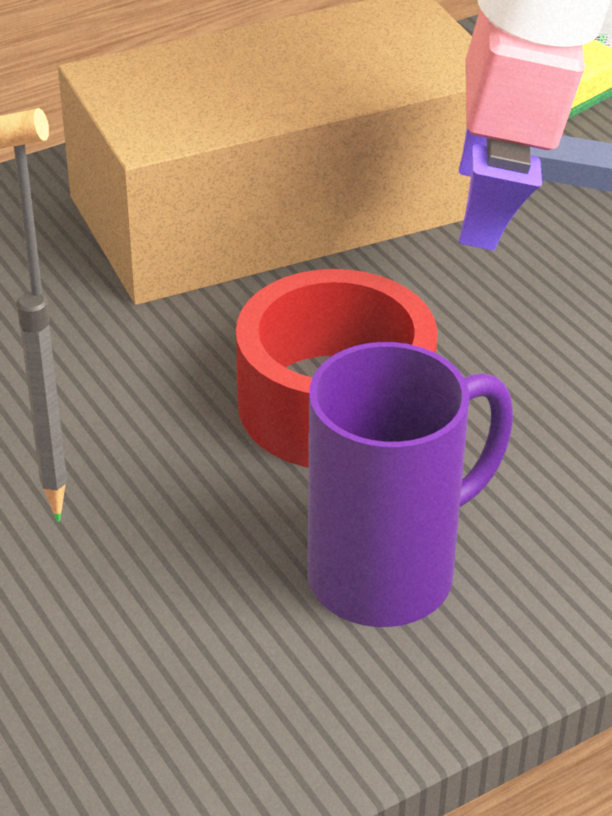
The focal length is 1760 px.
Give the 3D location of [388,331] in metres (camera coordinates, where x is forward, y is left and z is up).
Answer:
(0.890, -0.042, 0.038)

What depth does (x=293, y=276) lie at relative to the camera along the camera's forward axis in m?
0.886

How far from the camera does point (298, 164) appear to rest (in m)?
0.931

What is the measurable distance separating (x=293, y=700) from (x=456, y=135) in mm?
361

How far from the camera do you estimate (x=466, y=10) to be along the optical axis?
272.1cm

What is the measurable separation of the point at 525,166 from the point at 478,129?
0.090ft

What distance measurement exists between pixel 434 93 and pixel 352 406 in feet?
0.811

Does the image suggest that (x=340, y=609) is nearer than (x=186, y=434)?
Yes

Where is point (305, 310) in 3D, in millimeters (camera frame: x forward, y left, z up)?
(891, 0, 49)

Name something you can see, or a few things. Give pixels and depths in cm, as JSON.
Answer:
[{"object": "box", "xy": [268, 143], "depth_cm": 91.4}, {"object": "pencil", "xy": [43, 396], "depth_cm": 61.6}]

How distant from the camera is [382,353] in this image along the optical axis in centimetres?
75.4

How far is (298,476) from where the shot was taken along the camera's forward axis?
84.7 centimetres

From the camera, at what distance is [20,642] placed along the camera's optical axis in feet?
2.517

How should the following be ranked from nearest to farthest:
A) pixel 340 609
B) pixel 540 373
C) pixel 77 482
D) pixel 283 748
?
pixel 283 748 → pixel 340 609 → pixel 77 482 → pixel 540 373

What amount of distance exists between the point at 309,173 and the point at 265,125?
0.122 feet

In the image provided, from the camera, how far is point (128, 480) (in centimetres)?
84.4

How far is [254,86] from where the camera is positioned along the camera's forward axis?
3.110 ft

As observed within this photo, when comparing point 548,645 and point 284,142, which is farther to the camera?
point 284,142
